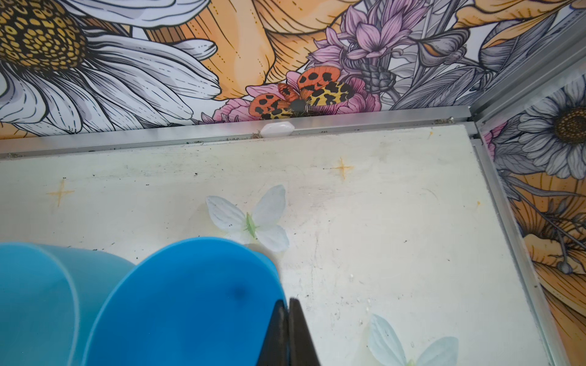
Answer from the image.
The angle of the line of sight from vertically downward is 19 degrees.
